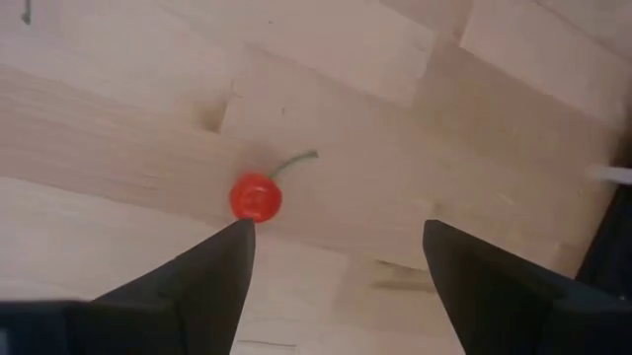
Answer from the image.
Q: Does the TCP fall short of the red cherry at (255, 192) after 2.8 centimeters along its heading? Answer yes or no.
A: Yes
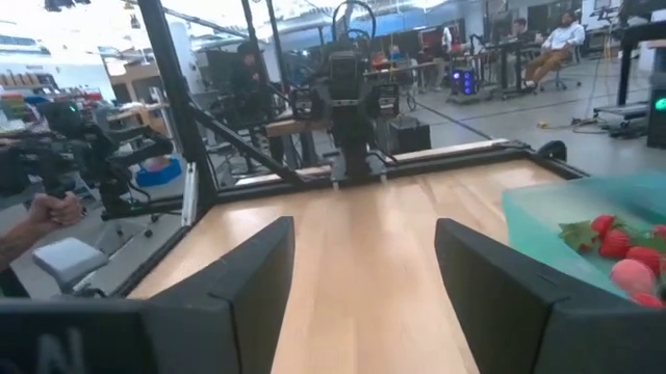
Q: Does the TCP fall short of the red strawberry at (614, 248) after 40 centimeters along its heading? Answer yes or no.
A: No
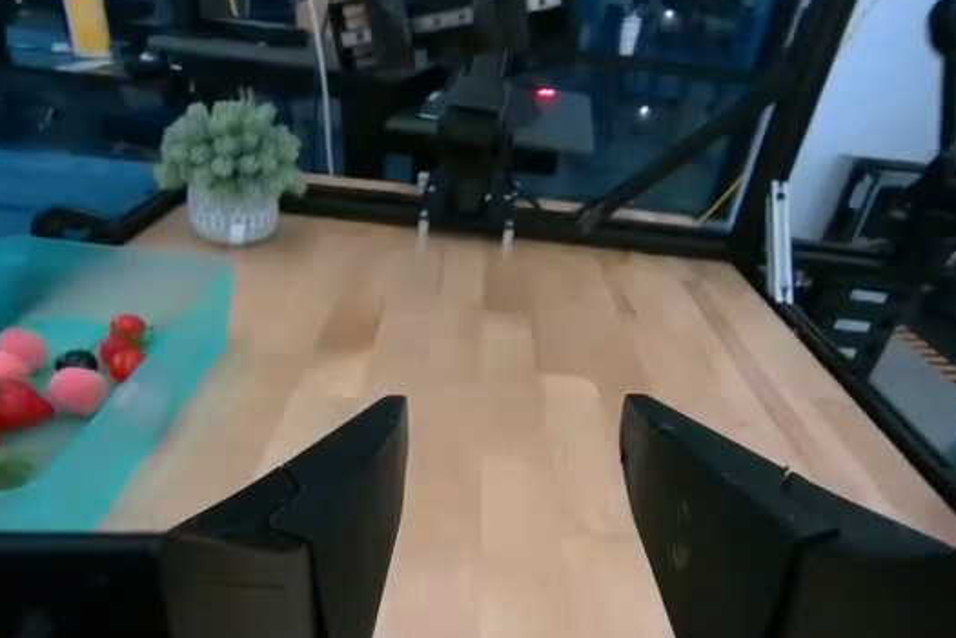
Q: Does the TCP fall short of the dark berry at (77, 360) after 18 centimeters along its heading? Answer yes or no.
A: Yes
